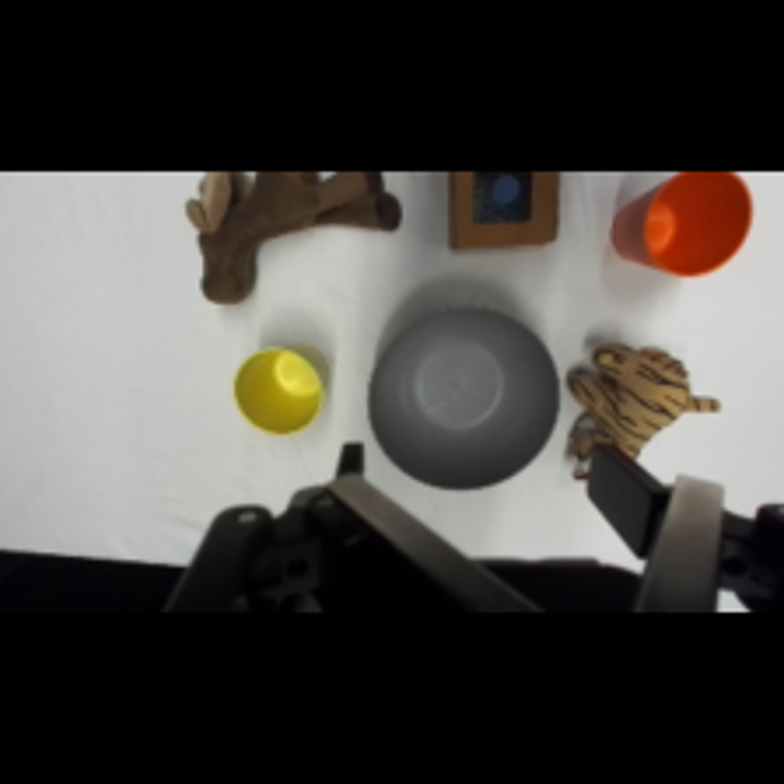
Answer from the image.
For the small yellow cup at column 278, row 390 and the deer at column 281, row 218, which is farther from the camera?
Farther: the small yellow cup

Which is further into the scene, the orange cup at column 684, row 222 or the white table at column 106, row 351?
The more distant is the white table.

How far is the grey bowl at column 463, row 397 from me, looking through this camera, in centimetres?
44.9 cm, roughly.

